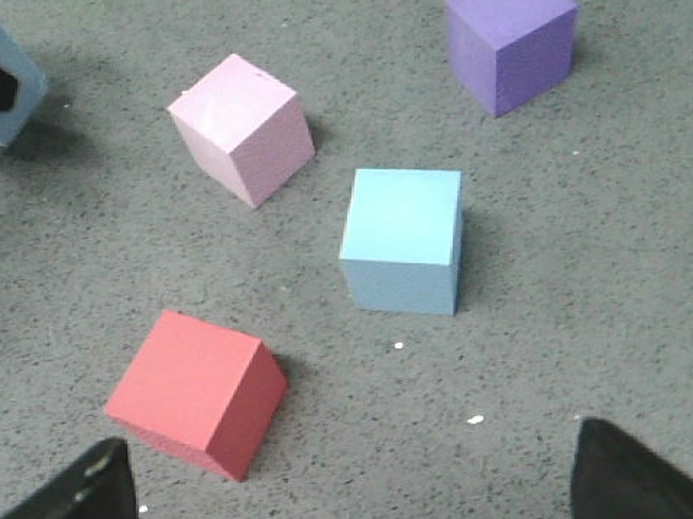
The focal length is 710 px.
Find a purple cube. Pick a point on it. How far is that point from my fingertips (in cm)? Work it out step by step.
Where the fingertips would meet: pixel (365, 483), depth ≈ 11.7 cm
Purple cube: pixel (511, 22), depth ≈ 44.4 cm
Ahead = object depth - fingertip depth = 44.4 - 11.7 = 32.7 cm
Right of the fingertips ≈ 9.9 cm
Down from the fingertips ≈ -19.7 cm
Straight-line distance = √(ahead² + right² + down²) = √(32.7² + 9.9² + (-19.7)²) = 39.4 cm
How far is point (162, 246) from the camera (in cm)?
47.9
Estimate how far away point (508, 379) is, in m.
0.394
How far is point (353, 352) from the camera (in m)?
0.417
